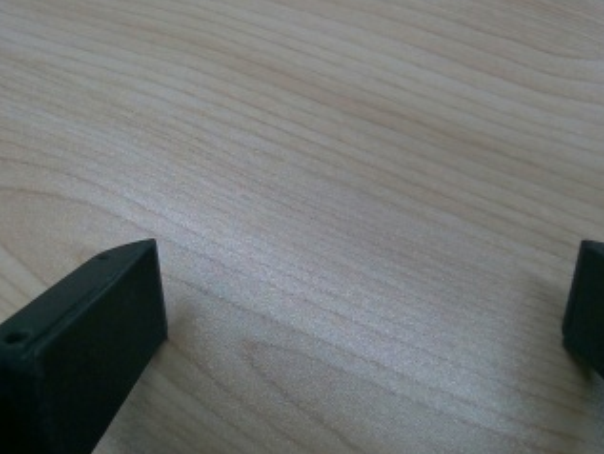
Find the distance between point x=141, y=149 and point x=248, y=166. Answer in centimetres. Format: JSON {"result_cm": 3.2}
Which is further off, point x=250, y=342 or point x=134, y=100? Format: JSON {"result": "point x=134, y=100"}
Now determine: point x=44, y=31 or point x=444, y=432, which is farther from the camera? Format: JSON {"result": "point x=44, y=31"}
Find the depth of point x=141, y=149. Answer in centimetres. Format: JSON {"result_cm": 12.2}
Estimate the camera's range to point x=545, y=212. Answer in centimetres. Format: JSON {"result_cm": 10.6}
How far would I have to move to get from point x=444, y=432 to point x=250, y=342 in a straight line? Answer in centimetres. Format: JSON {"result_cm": 4.6}
